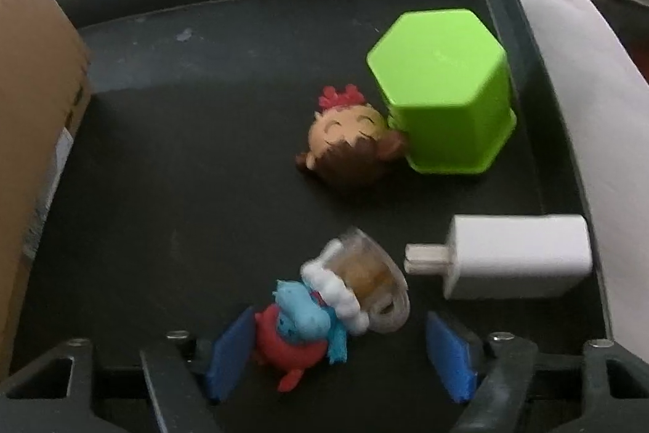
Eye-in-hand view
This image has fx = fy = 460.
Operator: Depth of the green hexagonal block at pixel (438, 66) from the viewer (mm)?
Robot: 152 mm
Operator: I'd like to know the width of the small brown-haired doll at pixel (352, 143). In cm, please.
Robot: 3.4 cm
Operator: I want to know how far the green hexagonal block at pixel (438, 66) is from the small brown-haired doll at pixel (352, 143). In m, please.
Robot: 0.042 m
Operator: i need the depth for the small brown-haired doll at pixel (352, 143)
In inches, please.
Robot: 6.6 in
